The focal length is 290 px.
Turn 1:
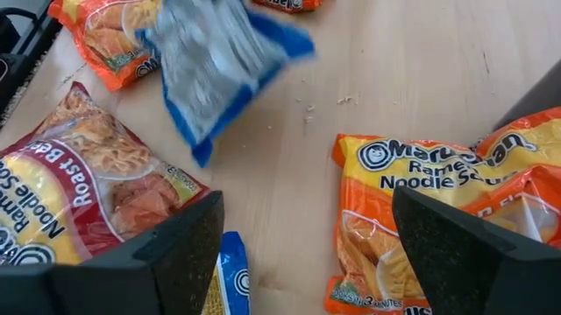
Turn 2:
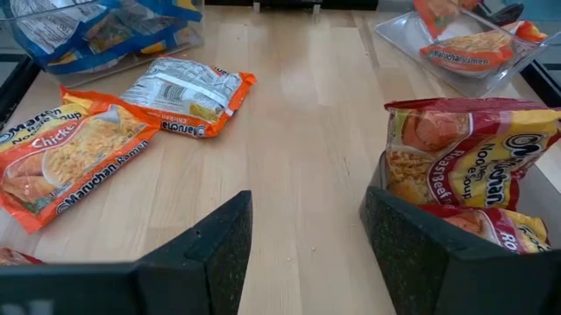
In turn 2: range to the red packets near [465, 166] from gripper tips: 7.0 inches.
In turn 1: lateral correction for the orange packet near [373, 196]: Right 1.7 inches.
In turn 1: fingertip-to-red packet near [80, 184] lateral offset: Left 5.1 inches.
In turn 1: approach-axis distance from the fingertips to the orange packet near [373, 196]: 2.0 inches.
